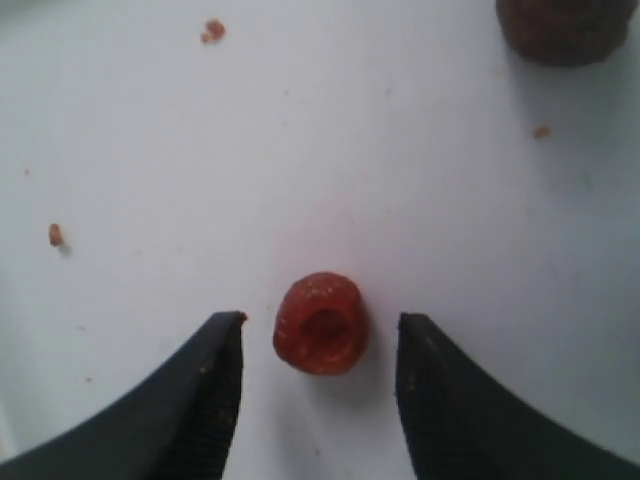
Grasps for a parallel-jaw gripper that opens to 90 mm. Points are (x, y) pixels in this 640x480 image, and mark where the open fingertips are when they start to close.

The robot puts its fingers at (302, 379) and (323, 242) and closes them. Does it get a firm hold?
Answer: Yes

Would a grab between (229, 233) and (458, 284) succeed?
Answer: No

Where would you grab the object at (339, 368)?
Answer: [[256, 265], [405, 373]]

